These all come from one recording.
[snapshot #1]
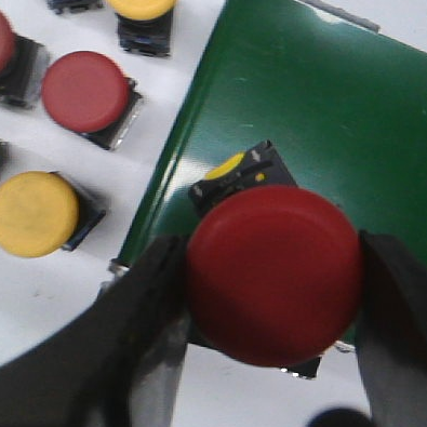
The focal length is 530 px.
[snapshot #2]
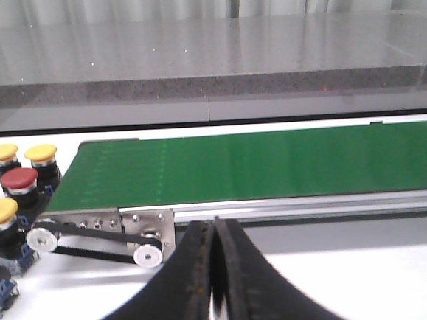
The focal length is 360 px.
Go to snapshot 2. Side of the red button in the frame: left.
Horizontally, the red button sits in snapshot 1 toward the left.
